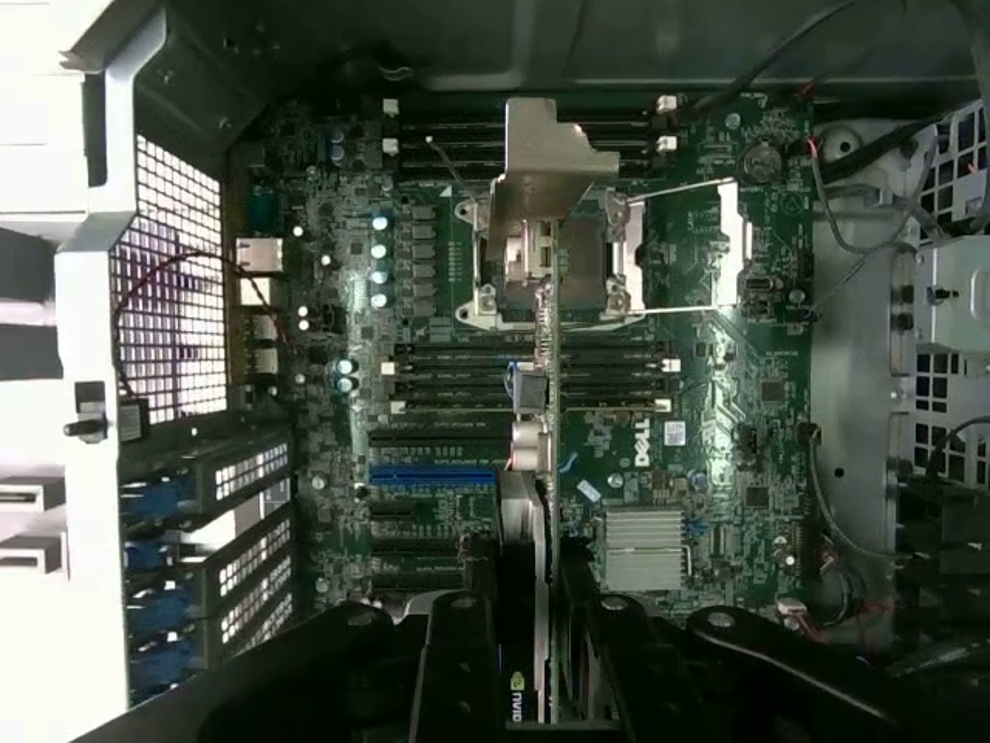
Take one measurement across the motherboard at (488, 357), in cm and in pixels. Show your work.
Real size ≈ 28.8 cm
Endpoints: (282, 360), (810, 353)
Size in the image = √((810 - 282)² + (360 - 353)²) = 528 px
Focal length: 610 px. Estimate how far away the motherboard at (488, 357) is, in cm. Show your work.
Depth = focal length × real size / size in the image = 610 × 28.8 / 528 = 33.3 cm
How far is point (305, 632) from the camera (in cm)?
9.7
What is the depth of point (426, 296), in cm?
33.1
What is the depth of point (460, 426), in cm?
33.5
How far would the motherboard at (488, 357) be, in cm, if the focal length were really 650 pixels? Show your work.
Depth = focal length × real size / size in the image = 650 × 28.8 / 528 = 35.5 cm
